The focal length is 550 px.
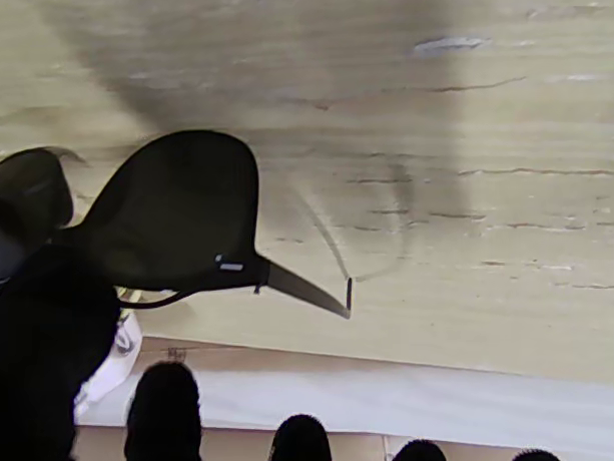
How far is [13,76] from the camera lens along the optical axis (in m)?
0.173

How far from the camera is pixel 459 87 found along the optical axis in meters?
0.145

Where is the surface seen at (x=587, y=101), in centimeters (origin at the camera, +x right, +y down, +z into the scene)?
(7.1, -3.2, 14.2)

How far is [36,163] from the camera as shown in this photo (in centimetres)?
20.4

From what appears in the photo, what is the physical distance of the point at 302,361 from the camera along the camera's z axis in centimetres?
49.5

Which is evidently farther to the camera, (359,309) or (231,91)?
(359,309)

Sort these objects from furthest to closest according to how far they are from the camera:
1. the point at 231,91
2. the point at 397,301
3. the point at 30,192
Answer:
the point at 397,301
the point at 30,192
the point at 231,91

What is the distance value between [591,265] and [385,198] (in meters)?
0.097

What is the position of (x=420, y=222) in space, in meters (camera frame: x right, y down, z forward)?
(0.045, -0.003, 0.219)

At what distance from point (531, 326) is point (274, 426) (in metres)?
0.257

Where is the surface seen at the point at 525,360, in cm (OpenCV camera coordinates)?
(16.0, 9.5, 39.3)

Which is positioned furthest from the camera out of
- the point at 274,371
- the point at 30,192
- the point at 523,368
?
the point at 274,371

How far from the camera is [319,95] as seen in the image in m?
0.158

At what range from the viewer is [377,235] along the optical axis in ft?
0.775

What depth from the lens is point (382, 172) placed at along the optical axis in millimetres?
190

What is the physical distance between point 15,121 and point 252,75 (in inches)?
3.83

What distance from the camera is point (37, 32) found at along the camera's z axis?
153 mm

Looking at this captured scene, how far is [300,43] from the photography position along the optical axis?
0.140 meters

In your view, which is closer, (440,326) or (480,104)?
(480,104)

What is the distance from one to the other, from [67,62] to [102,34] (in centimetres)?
2.0

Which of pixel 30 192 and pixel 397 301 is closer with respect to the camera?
pixel 30 192

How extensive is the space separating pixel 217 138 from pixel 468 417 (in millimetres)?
354

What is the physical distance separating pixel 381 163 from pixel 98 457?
18.34 inches
